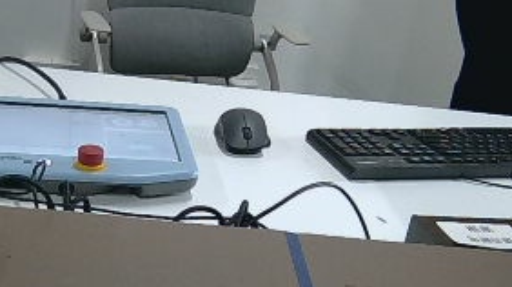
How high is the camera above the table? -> 0.314 meters
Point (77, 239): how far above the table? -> 0.000 meters
